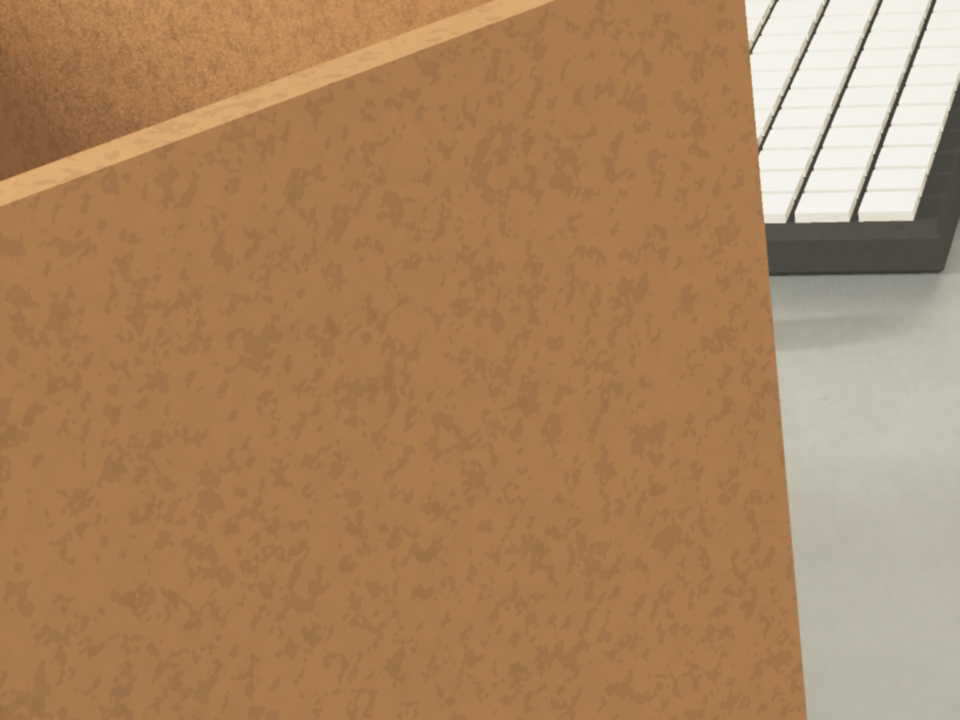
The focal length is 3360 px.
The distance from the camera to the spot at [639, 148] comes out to 21.8 inches.
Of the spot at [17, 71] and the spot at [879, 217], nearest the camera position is the spot at [17, 71].
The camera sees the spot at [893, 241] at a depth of 38.9 inches.
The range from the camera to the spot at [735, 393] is 23.0 inches.
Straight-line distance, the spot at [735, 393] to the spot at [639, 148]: 2.1 inches.
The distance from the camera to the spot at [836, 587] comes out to 32.1 inches.
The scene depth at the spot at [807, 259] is 39.2 inches.
